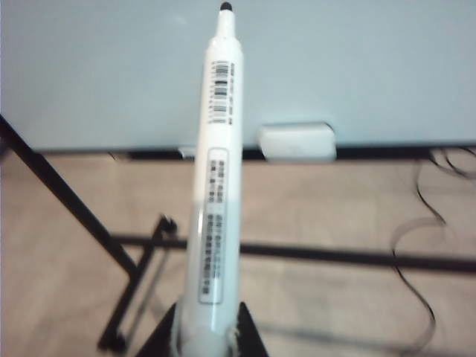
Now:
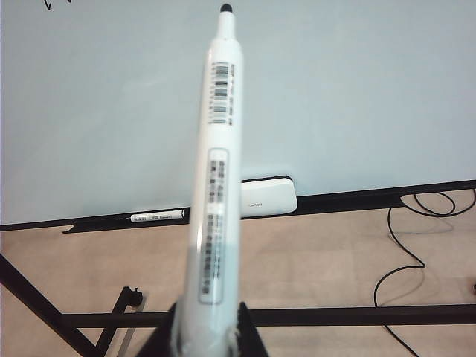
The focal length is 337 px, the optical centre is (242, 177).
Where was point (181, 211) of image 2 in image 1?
hidden
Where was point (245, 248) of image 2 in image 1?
[273, 191]
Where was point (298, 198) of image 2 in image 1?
[336, 145]
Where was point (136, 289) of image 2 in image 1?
[171, 218]
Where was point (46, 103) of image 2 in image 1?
[111, 38]
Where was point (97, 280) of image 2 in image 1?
[135, 207]
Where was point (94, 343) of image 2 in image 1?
[133, 260]
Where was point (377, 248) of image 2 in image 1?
[402, 202]
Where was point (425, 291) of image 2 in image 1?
[443, 246]
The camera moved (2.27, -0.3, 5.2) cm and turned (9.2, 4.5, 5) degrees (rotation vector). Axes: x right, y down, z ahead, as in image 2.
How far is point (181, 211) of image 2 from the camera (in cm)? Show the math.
Match in image 1: hidden, so can't triangulate
Estimated depth ≈ 60.1 cm
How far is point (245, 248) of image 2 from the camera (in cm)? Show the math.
Match in image 1: (273, 191)
Lens distortion: small
Corrected for the turn = (273, 191) rotated by (-9.2, -4.5, -5) degrees = (250, 244)
Disparity in x = 250 − 245 = 5 px, too small to triangulate
Estimated depth ≈ 141.5 cm
